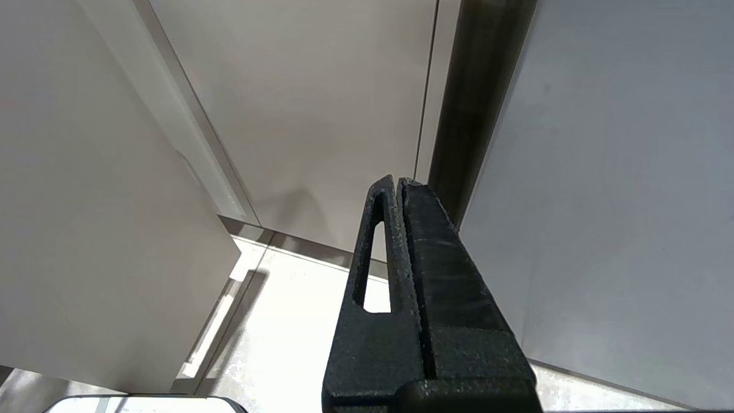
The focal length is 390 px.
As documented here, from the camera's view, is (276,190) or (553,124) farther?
(276,190)

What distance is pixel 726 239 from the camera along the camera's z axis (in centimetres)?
33.9

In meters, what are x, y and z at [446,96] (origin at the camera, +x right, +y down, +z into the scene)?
(0.086, -0.121, 0.431)

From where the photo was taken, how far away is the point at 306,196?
2.260 feet

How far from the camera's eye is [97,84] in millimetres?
419

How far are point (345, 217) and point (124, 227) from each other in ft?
1.109

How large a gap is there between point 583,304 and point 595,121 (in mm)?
315

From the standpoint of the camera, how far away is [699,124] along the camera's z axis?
0.865ft

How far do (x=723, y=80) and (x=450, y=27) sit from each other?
0.209 meters

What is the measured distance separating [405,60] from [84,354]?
0.534 metres

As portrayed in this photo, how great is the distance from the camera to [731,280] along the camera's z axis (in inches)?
14.94

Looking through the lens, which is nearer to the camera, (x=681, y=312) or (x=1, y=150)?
(x=1, y=150)

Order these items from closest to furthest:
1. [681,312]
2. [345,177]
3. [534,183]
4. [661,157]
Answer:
[661,157] → [534,183] → [681,312] → [345,177]

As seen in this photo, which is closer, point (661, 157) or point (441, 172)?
point (661, 157)

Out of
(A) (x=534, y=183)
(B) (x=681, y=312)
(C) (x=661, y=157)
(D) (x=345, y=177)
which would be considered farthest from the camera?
(D) (x=345, y=177)

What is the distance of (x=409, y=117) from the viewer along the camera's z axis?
1.543ft

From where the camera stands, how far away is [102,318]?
51.6cm

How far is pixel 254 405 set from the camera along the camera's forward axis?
30.59 inches

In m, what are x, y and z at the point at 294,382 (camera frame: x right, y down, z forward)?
(-0.147, 0.353, 0.791)

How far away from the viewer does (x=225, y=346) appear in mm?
839

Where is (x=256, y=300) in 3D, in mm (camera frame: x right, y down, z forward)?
(-249, 210, 886)

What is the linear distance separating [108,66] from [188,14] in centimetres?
10.3

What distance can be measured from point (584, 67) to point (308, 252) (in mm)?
760
